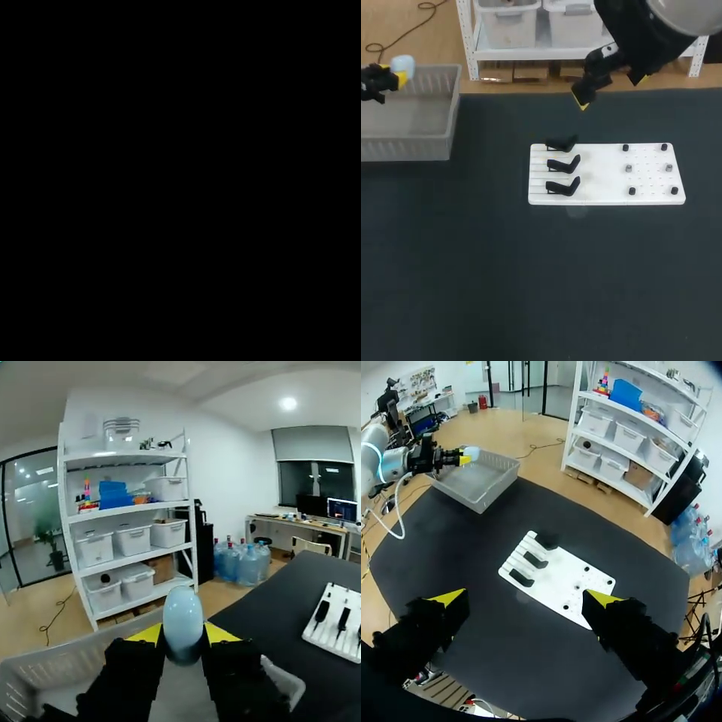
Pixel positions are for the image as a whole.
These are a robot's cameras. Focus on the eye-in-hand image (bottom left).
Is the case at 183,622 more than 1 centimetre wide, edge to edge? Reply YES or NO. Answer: YES
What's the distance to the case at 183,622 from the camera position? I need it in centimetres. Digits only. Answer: 9.5
